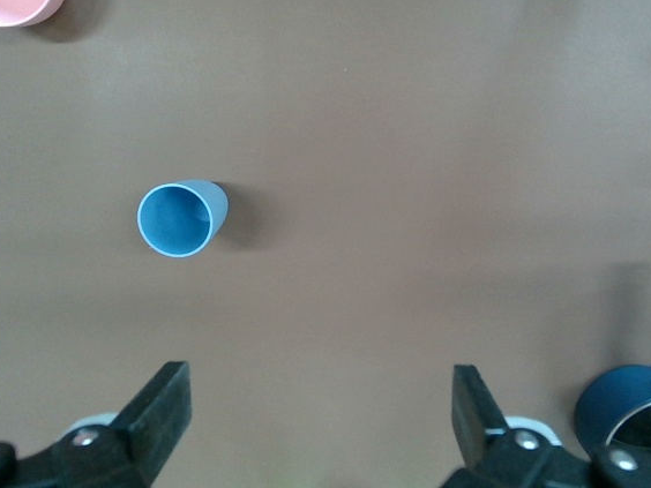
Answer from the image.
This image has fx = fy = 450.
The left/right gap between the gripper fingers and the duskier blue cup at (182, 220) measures 192 millimetres to the left.
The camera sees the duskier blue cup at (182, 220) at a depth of 535 millimetres.
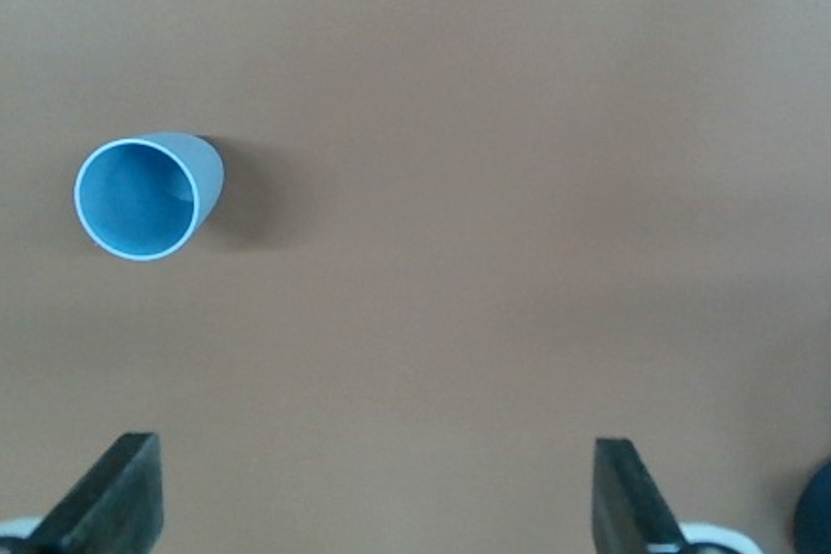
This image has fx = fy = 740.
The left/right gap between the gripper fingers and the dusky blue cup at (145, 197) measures 193 millimetres to the left.
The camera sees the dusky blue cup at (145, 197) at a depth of 531 millimetres.
